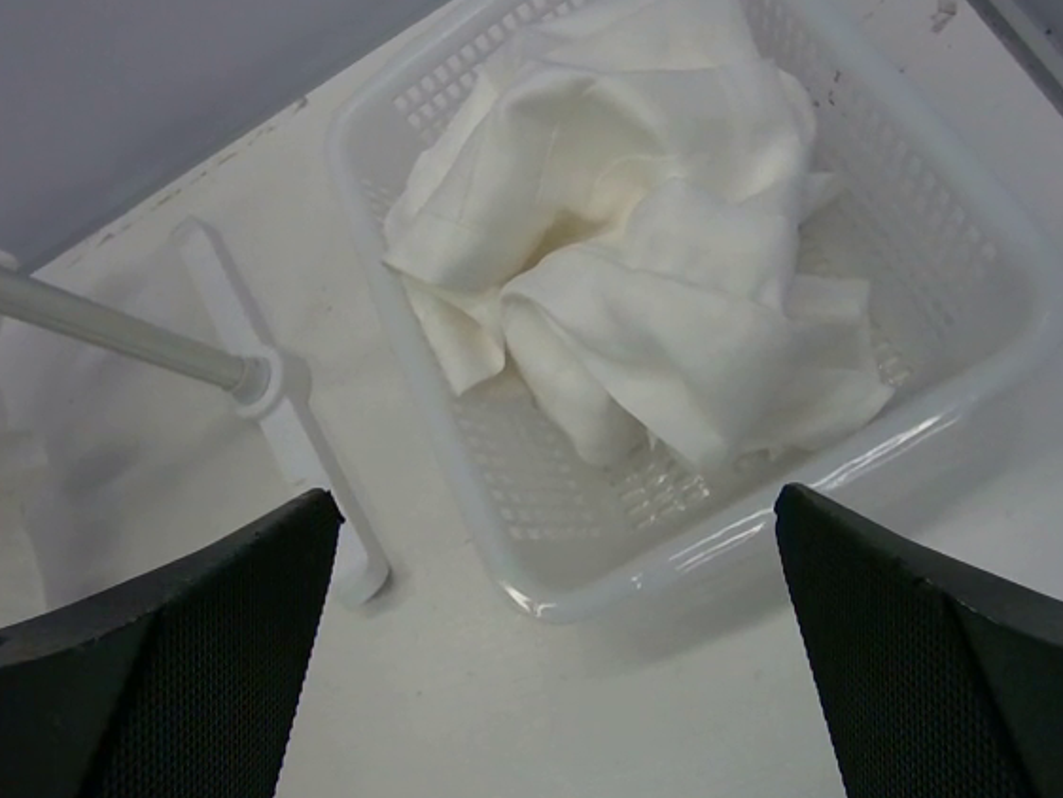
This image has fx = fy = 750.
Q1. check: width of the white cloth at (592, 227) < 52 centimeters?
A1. Yes.

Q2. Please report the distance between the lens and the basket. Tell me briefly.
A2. Roughly 37.9 centimeters.

